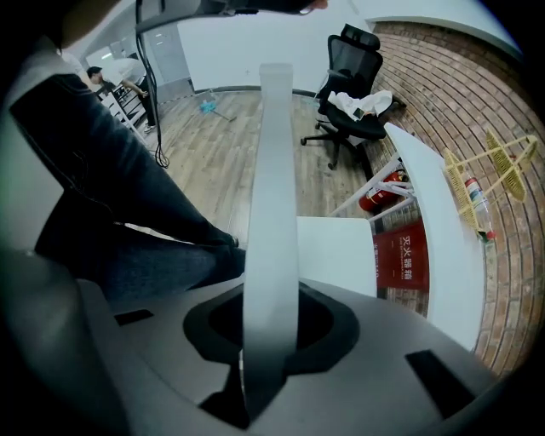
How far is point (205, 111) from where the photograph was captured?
1.360 meters

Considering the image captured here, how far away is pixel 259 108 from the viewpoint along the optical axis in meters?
1.406

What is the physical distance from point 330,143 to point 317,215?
88.8 cm

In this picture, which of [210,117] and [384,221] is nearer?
[384,221]

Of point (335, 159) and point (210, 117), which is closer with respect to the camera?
point (335, 159)

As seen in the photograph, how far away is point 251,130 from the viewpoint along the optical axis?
1232 mm

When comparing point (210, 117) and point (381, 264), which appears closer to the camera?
point (381, 264)

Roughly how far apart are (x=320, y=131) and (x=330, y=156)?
16.08 inches

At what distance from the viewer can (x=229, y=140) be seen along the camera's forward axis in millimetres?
1175

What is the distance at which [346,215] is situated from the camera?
0.954 metres

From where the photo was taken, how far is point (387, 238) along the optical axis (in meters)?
0.623

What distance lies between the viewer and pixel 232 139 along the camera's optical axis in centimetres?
117.9

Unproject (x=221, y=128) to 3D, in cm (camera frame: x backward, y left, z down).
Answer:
(-124.2, 59.0, -100.2)

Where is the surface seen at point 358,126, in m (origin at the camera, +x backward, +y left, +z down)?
(-0.692, -0.588, -0.623)

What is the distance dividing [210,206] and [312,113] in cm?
172.0

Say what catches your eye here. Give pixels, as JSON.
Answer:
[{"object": "seat", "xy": [336, 251]}, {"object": "pale backrest", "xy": [277, 171]}]

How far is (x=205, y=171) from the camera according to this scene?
1039 mm

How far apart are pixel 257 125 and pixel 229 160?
585 mm
